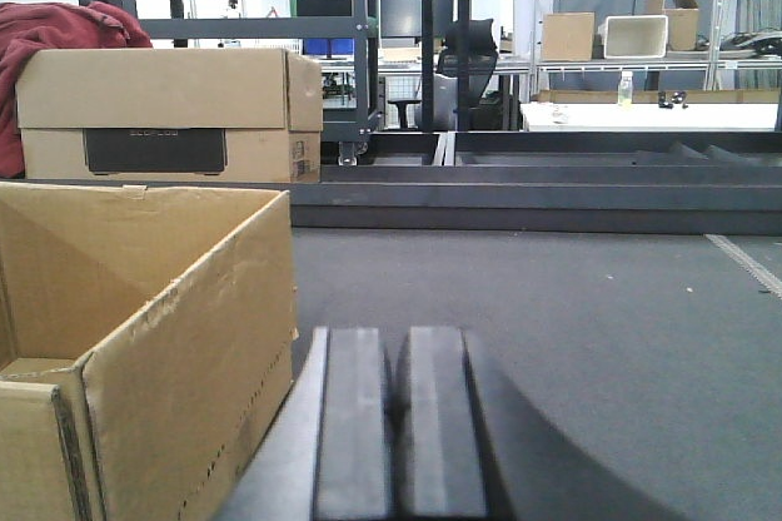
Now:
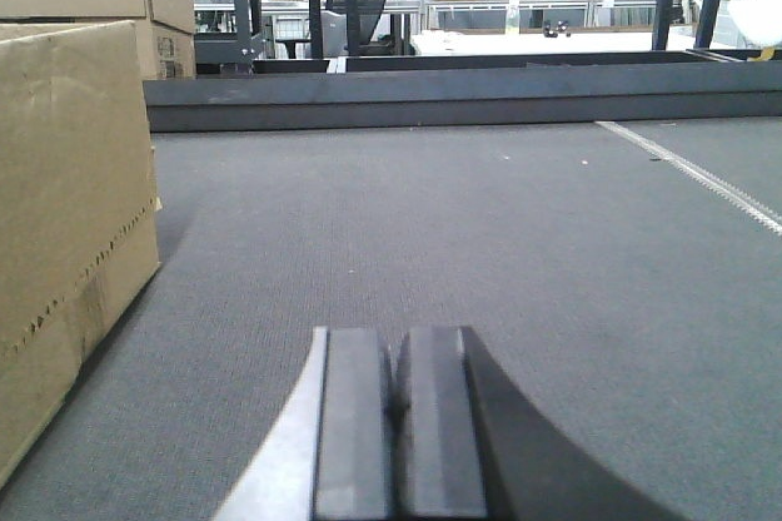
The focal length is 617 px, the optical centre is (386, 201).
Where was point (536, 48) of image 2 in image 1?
[650, 121]
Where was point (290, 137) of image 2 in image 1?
[403, 238]
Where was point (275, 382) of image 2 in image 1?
out of view
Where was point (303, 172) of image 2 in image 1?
[414, 282]
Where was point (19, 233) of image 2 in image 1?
[206, 400]
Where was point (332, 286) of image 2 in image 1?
hidden
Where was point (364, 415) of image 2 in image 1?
moved
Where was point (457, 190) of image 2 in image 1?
[558, 316]
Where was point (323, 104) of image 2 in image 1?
[434, 207]
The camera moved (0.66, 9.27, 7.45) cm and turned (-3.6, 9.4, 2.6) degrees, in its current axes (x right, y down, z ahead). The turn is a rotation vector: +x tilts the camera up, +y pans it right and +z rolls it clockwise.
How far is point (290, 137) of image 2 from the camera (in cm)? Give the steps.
Match in image 1: (403, 238)
Lens distortion: small
With the camera's turn undone = (403, 238) rotated by (3.6, -9.4, -2.6) degrees = (302, 201)
Parallax in y = 201 - 137 = 64 px
Pixels from centre = 201 - 201 = 0 px
Depth = (focal length · move down - pixels from centre · move ahead) / parallax = (617 · 9.27 - 0 · 7.45) / 64 = (5719.59 - 0) / 64 = 5719.59 / 64 = 89.4 cm
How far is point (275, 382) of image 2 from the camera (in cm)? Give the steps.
Match in image 1: out of view, so can't triangulate
Depth by eye ≈ 36.4 cm
